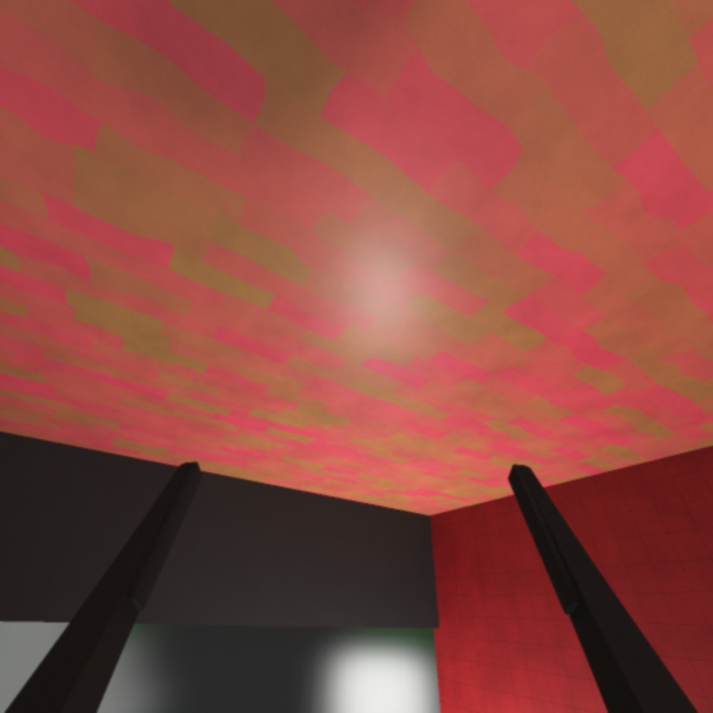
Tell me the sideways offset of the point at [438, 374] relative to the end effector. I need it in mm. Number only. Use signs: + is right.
91
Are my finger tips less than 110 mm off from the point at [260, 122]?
no
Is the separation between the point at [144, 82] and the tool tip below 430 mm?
yes
